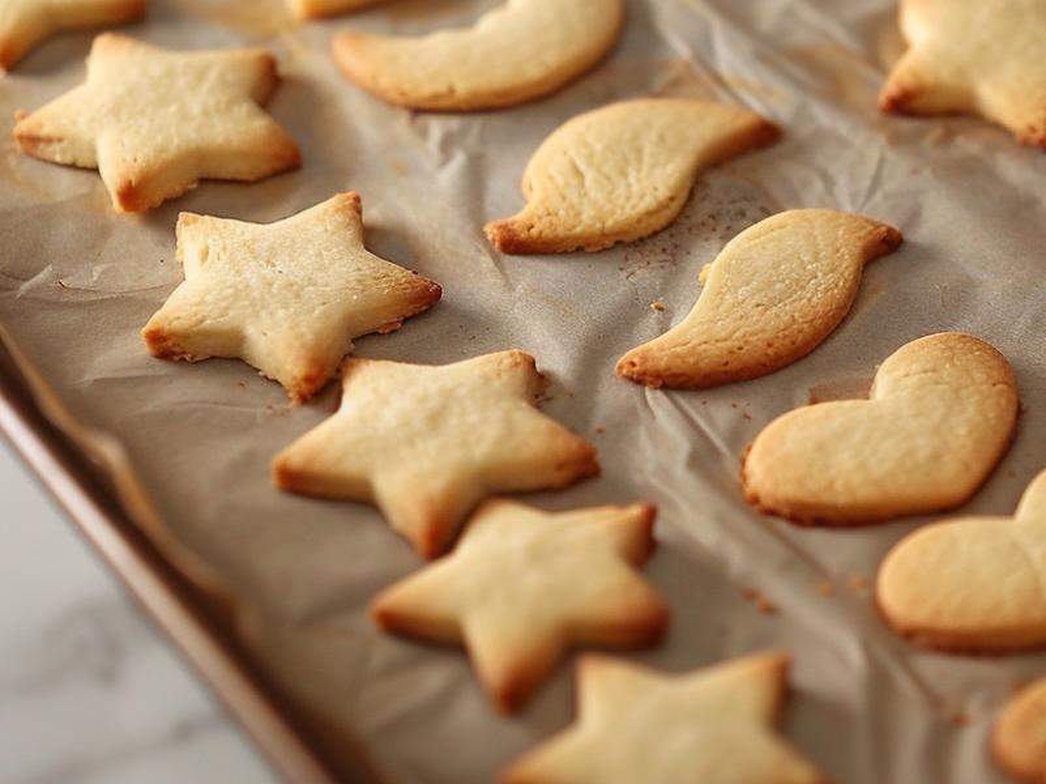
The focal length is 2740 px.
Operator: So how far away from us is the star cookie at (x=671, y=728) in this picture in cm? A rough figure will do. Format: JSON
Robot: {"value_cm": 55}
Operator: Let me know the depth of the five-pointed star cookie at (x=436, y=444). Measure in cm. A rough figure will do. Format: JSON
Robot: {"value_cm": 61}
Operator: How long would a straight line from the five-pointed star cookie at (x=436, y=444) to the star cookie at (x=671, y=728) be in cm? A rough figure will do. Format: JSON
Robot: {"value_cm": 9}
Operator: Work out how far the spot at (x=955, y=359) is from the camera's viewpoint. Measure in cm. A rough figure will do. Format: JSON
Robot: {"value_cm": 63}
